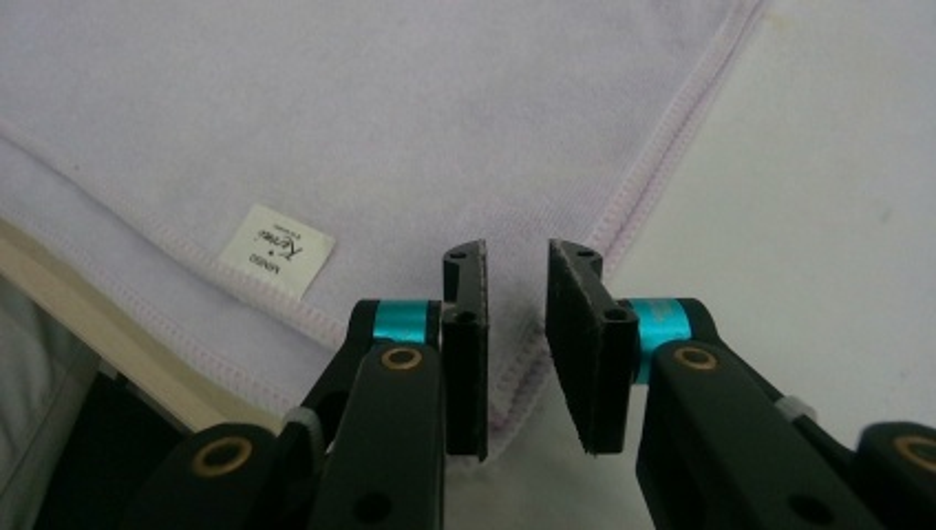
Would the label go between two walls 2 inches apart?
Yes
